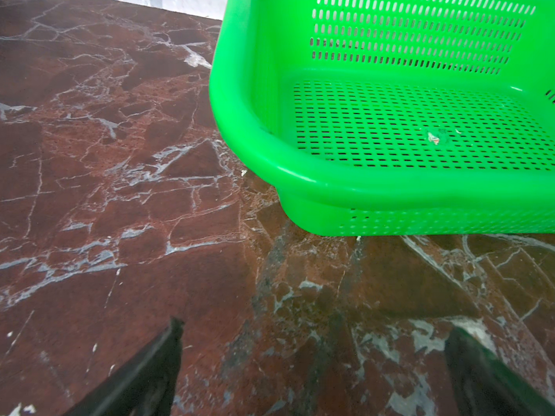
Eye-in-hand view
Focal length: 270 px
fingertip-to-green basket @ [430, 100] displacement = Right: 5.5 inches, up: 1.4 inches, forward: 9.6 inches
